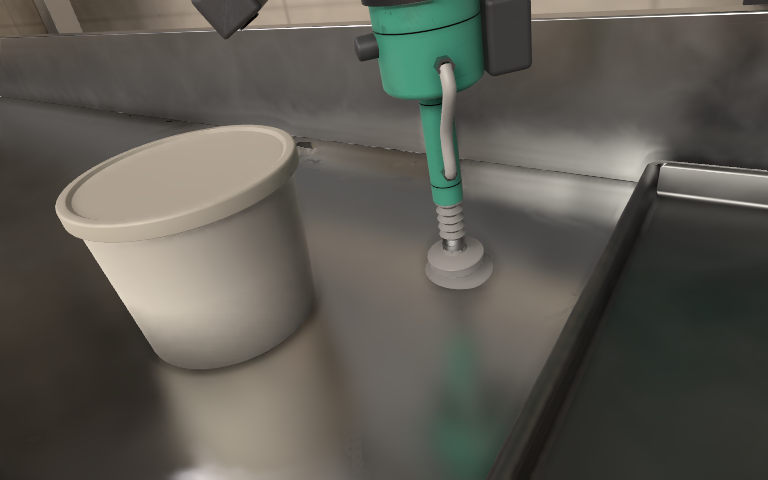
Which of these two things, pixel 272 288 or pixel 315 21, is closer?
pixel 272 288

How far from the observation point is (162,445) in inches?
9.51

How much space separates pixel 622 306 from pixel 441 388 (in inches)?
4.19

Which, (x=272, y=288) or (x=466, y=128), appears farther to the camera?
(x=466, y=128)

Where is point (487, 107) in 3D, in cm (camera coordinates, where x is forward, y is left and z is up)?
(42.8, -8.7, 11.1)

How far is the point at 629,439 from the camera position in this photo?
203mm

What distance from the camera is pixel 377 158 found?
50.3cm

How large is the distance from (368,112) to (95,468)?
378 mm

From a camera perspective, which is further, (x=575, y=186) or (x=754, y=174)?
(x=575, y=186)

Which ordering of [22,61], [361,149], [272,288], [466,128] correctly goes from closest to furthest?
1. [272,288]
2. [466,128]
3. [361,149]
4. [22,61]

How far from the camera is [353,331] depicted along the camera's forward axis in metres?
0.291

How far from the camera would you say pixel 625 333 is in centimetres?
25.1

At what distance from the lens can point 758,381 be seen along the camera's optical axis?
217 millimetres

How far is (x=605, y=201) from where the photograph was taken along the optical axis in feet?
1.218

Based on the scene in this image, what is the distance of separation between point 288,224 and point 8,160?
0.620 metres

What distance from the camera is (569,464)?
198 mm

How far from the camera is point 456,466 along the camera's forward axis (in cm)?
21.0

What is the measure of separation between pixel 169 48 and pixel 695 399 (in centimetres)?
67.4

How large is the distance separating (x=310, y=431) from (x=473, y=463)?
0.076 meters

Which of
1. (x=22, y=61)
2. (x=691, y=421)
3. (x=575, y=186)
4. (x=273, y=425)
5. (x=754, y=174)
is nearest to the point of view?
(x=691, y=421)

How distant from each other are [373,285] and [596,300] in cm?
13.6

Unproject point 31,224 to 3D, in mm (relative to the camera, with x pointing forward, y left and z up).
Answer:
(488, 338, 15)

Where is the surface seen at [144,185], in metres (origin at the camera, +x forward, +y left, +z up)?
(0.261, 0.123, 0.028)
